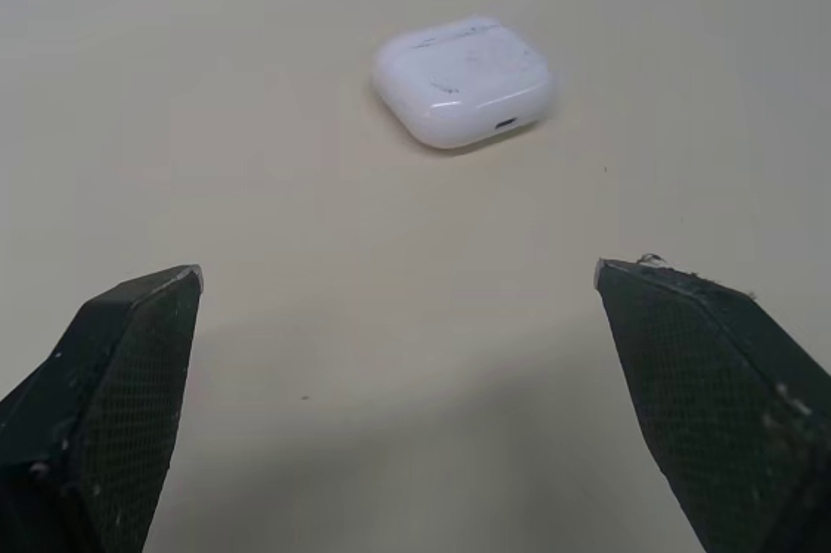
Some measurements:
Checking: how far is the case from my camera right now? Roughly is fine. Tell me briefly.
Maybe 17 centimeters.
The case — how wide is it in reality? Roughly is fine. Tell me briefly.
Close to 5 centimeters.
